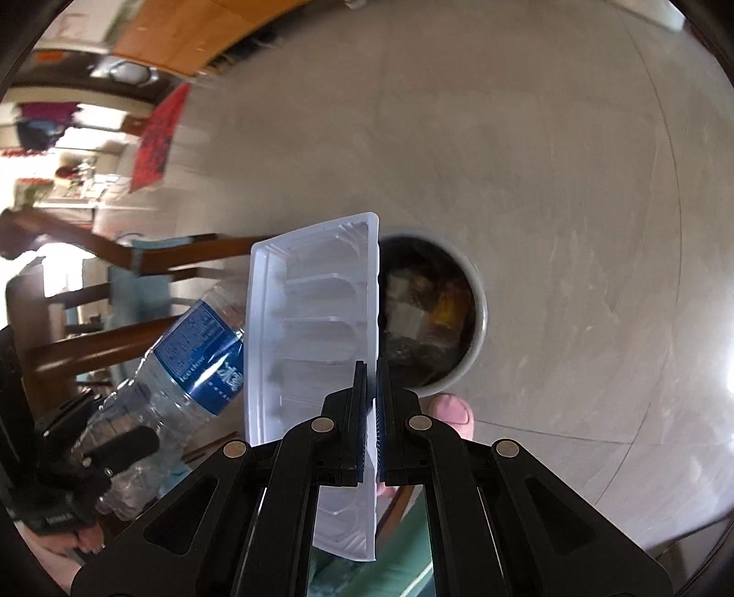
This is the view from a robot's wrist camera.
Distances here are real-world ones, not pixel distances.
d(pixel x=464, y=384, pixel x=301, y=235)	21.0 inches
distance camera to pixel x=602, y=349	16.6 inches
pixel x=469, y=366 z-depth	13.0 inches
